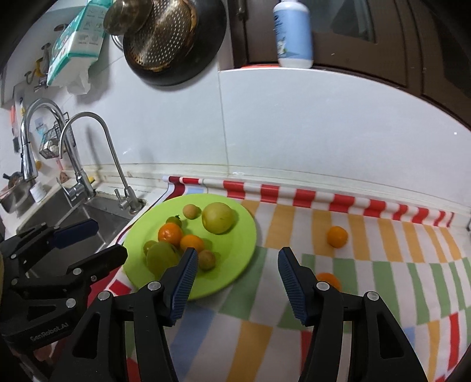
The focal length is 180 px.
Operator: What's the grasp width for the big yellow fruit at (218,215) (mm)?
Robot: 49 mm
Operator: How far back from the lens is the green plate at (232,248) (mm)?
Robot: 253 mm
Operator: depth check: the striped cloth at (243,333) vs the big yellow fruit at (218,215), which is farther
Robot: the big yellow fruit
